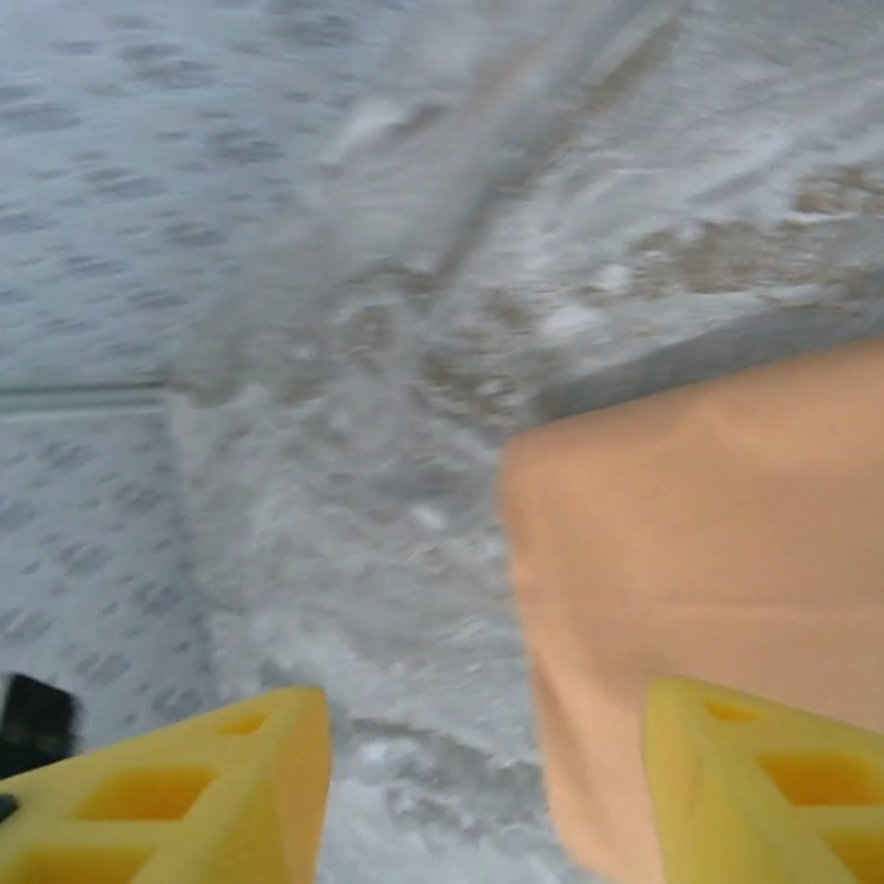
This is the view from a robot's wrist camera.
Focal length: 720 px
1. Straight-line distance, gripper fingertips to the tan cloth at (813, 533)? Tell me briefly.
I estimate 162 millimeters.
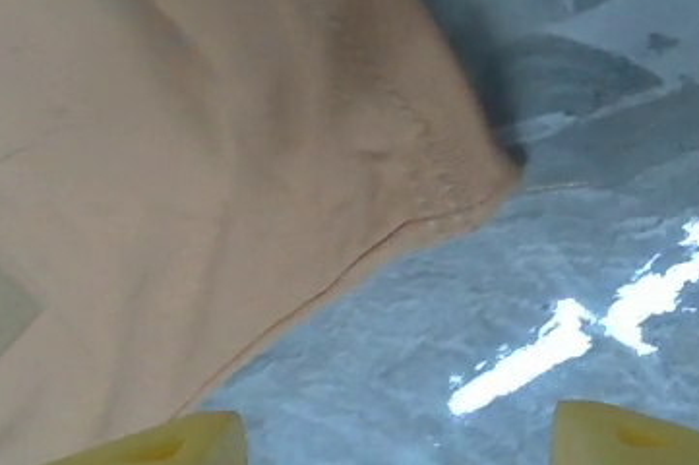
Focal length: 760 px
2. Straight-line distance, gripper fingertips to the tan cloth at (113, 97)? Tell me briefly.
I estimate 84 millimeters.
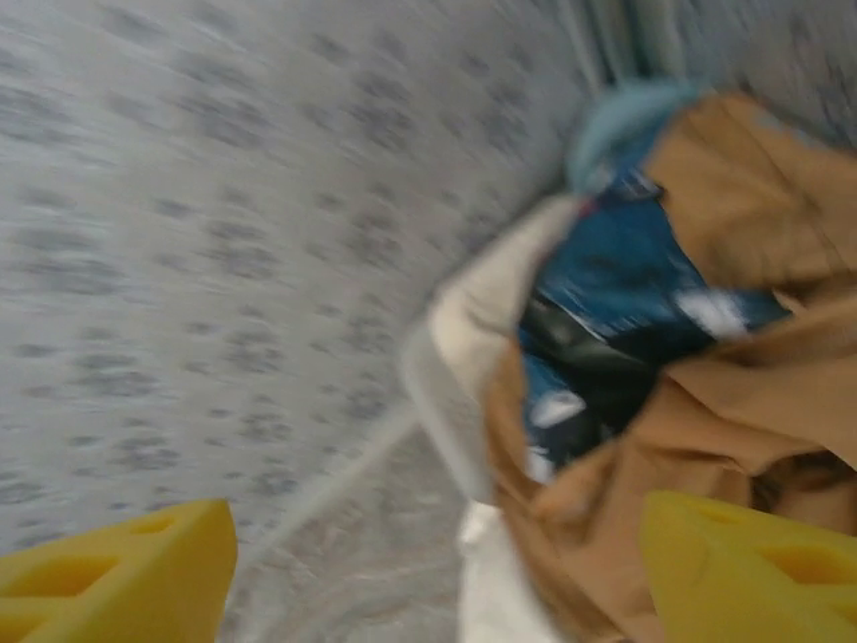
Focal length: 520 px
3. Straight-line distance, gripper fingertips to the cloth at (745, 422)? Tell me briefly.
I estimate 148 millimeters.
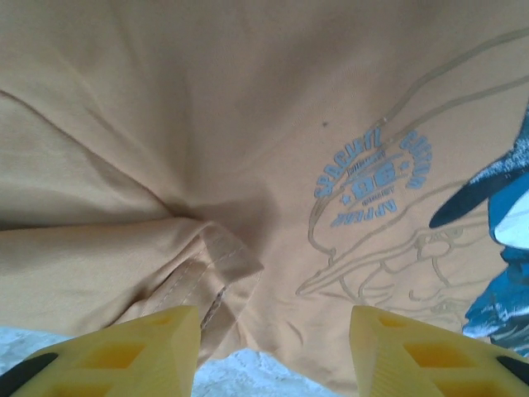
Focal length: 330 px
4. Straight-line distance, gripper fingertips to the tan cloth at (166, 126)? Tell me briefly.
I estimate 65 millimeters.
